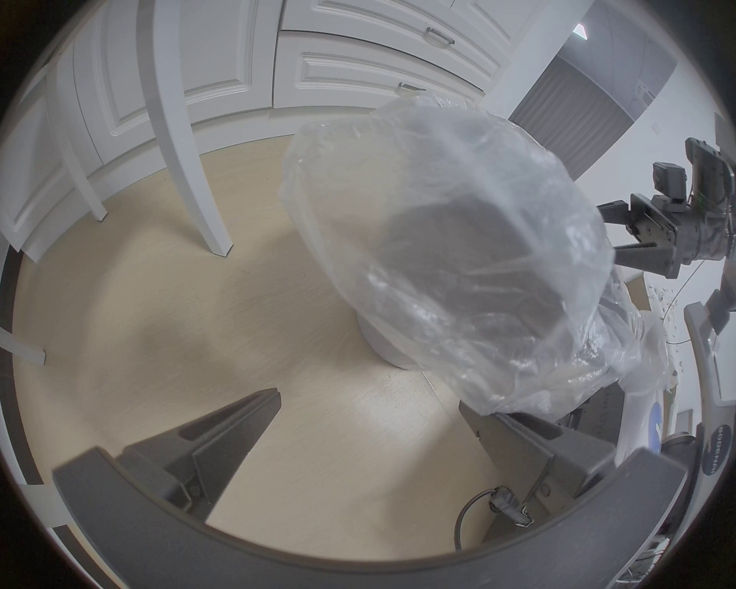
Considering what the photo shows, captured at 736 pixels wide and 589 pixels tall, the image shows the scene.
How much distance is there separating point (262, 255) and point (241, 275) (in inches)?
1.64

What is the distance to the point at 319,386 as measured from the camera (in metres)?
0.227

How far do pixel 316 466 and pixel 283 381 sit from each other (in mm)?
112

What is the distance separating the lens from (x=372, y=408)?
0.234 m

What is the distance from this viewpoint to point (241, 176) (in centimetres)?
32.2

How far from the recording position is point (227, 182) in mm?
308

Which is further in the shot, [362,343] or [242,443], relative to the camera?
[362,343]

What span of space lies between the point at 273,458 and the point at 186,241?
1.095 feet

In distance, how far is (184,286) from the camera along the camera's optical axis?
0.219 meters

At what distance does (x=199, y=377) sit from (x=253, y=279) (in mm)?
147

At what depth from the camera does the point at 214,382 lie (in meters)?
0.190

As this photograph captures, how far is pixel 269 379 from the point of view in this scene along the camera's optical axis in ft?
0.700

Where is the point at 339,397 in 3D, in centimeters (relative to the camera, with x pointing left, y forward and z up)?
(3.5, 22.8, -12.7)

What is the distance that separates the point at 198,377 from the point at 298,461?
158mm

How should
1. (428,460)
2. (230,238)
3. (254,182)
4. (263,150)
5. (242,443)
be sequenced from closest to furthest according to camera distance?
1. (242,443)
2. (428,460)
3. (230,238)
4. (254,182)
5. (263,150)

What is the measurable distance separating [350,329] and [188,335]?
0.218 m

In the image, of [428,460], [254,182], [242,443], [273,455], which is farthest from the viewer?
[254,182]

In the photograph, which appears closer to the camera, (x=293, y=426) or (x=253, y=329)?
(x=293, y=426)

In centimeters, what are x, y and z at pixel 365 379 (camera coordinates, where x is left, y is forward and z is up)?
(0.2, 24.7, -11.0)

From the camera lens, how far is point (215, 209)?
19.0 centimetres

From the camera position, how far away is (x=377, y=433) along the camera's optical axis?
223mm

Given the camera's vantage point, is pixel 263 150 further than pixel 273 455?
Yes

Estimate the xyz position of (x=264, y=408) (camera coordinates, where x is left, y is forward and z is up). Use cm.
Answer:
(4.6, 7.5, -5.0)
